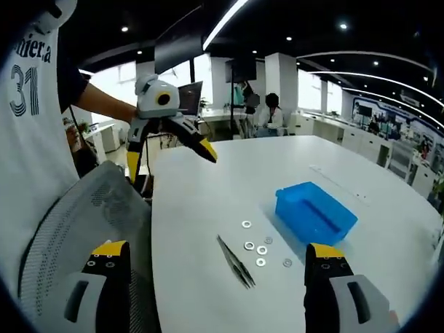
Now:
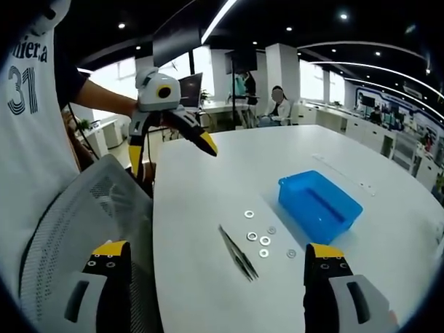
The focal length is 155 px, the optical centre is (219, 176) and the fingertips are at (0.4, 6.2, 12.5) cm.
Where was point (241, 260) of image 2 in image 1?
[239, 269]
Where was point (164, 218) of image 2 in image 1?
[162, 225]
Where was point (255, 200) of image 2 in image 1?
[252, 210]
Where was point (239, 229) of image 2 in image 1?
[236, 239]
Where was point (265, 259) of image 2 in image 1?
[262, 268]
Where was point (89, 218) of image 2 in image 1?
[88, 224]
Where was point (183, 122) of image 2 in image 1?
[182, 129]
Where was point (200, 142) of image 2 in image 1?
[199, 149]
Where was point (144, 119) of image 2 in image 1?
[143, 126]
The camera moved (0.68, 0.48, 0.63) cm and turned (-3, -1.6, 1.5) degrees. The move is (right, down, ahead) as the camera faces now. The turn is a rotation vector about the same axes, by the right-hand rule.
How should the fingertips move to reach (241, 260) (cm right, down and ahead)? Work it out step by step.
In image 1: (239, 269)
Lens distortion: too large to triangulate
Depth by eye ≈ 21.7 cm
Right of the camera ≈ 3.5 cm
Down from the camera ≈ 13.3 cm
Offset = (right, down, depth) - fingertips = (3.5, 13.3, 21.7) - (0.4, 6.2, 12.5) = (3.1, 7.1, 9.2) cm
Between the fingers? no
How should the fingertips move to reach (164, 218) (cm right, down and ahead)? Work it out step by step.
In image 1: (162, 225)
Lens distortion: small
With the camera's turn undone = (162, 225) rotated by (3, 1.6, -1.5) degrees = (169, 217)
Disparity in x = 169 - 164 = 5 px, too small to triangulate
Depth by eye ≈ 30.8 cm
Right of the camera ≈ -11.8 cm
Down from the camera ≈ 8.9 cm
Offset = (right, down, depth) - fingertips = (-11.8, 8.9, 30.8) - (0.4, 6.2, 12.5) = (-12.2, 2.7, 18.3) cm
Between the fingers? no
